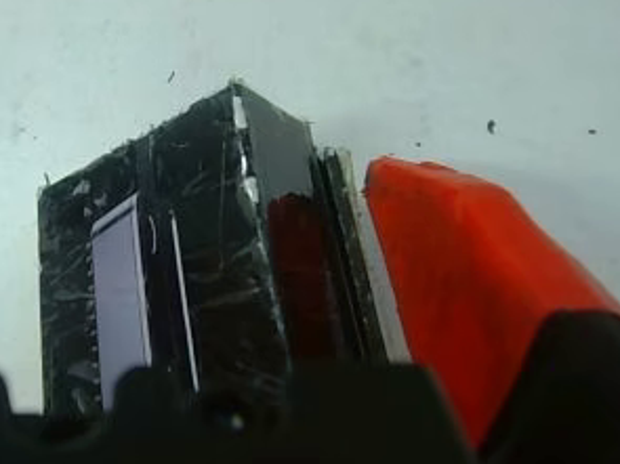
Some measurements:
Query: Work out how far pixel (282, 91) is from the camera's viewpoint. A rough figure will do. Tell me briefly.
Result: 15 cm from the camera.
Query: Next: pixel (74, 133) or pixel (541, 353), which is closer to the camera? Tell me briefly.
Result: Pixel (541, 353) is closest.
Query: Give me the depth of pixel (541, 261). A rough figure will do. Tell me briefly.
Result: 9 cm from the camera.
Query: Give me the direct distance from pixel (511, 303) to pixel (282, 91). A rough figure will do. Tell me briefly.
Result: Straight line: 8 cm.
